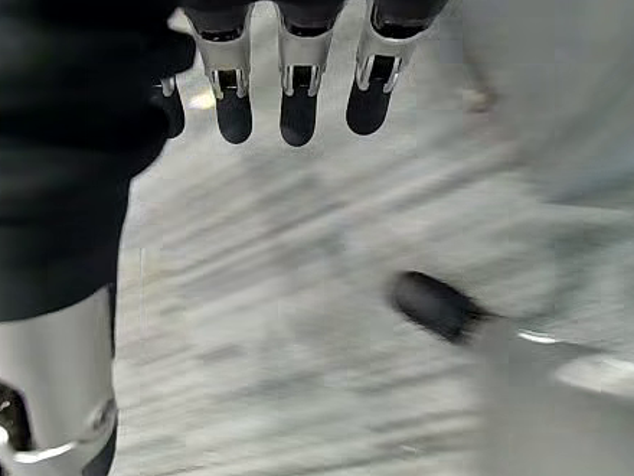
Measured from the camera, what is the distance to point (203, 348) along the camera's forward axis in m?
0.731

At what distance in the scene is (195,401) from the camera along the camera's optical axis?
2.402 feet

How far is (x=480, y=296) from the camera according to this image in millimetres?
603

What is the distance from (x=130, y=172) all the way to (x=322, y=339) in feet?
2.043

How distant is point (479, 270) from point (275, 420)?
1.183 feet

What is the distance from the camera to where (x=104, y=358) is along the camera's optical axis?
0.250ft

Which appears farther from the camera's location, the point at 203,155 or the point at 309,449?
the point at 203,155

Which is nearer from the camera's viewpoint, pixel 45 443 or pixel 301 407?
pixel 45 443

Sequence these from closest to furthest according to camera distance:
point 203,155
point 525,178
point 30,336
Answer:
point 30,336 → point 525,178 → point 203,155

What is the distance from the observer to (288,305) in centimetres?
68.5

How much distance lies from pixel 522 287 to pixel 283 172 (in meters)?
0.355

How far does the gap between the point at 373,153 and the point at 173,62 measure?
23.75 inches

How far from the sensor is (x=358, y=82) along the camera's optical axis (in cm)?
16.9

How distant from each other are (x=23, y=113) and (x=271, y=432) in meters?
0.708

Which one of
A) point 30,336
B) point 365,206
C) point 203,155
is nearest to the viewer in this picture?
point 30,336

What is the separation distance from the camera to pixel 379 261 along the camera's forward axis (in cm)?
64.4

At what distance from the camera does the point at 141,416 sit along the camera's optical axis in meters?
0.768

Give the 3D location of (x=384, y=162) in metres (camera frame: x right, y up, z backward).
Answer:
(0.090, 0.104, -0.650)

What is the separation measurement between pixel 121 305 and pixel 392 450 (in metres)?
0.515

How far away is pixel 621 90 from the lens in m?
0.367

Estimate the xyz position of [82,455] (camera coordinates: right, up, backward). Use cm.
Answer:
(-4.4, -4.1, -8.1)

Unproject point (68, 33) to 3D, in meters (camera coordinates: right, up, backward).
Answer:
(-0.026, 0.022, -0.046)

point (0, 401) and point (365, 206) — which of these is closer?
point (0, 401)
